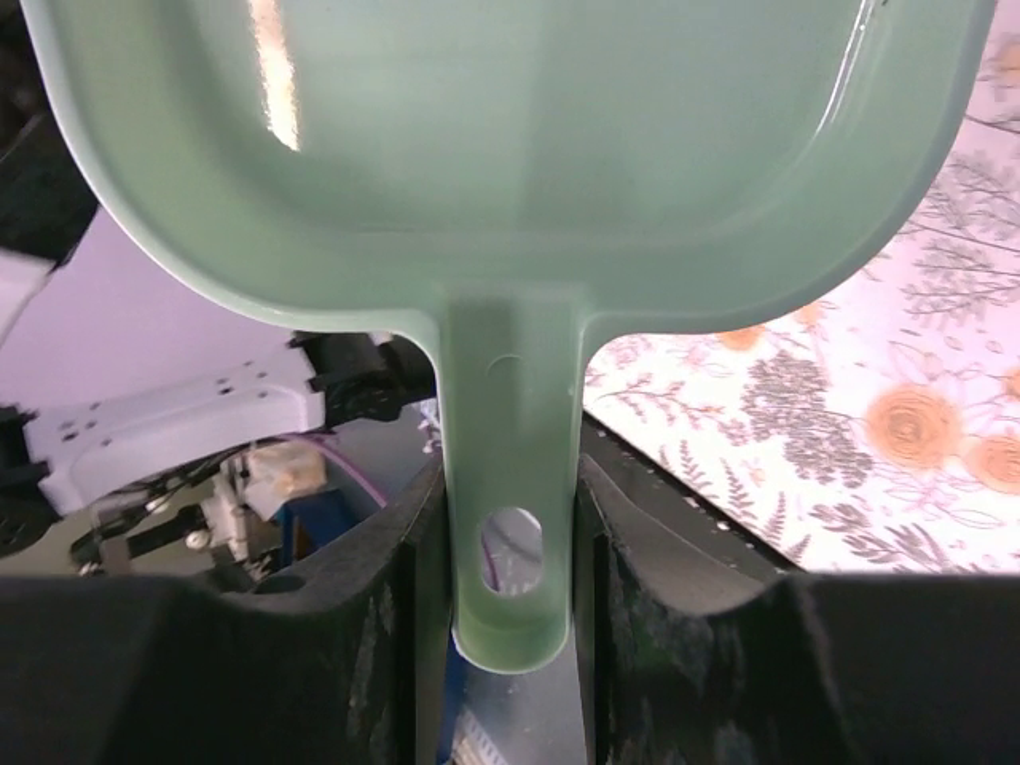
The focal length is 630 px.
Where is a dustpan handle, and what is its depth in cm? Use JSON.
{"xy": [512, 365], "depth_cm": 11.1}
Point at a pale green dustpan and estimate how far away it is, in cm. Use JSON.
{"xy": [515, 184], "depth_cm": 12.0}
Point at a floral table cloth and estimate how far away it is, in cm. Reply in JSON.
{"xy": [848, 426], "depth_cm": 32.9}
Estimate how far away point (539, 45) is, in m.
0.11
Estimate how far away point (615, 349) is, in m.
0.45
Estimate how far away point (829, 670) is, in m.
0.03
